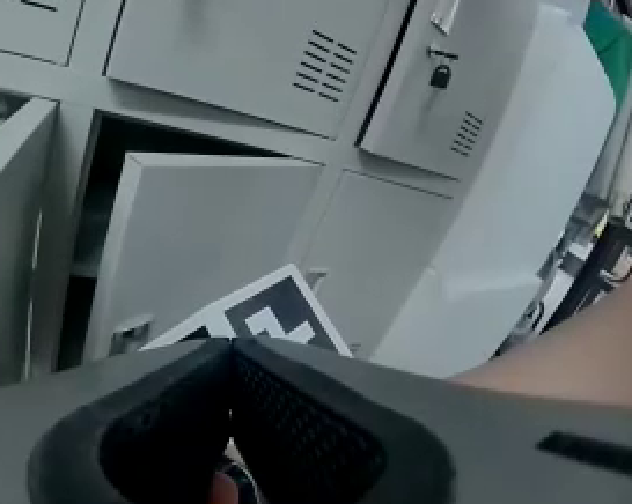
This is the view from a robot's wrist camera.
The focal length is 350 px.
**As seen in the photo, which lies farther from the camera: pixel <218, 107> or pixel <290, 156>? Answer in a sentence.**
Of pixel <218, 107> and pixel <290, 156>, the one farther from the camera is pixel <290, 156>.

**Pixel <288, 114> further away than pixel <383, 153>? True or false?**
false

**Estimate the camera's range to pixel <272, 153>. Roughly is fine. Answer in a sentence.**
Pixel <272, 153> lies at roughly 36 centimetres from the camera.

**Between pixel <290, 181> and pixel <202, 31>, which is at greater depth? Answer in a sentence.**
For pixel <290, 181> versus pixel <202, 31>, the deeper object is pixel <290, 181>.

